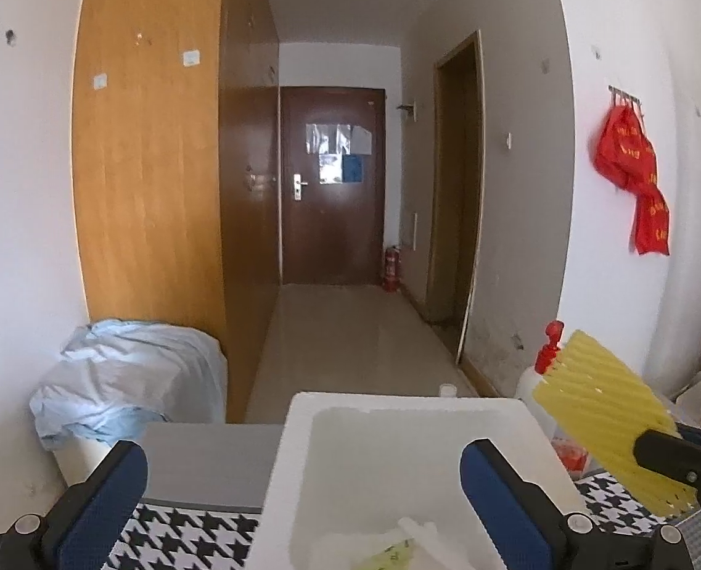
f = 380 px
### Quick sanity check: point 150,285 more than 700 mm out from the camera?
Yes

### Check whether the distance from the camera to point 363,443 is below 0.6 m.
Yes

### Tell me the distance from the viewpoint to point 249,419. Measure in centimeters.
Around 165.5 cm

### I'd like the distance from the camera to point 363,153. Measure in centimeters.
Around 363.4 cm

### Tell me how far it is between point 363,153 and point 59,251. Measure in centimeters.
Around 305.8 cm

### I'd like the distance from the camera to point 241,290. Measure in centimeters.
Around 168.2 cm

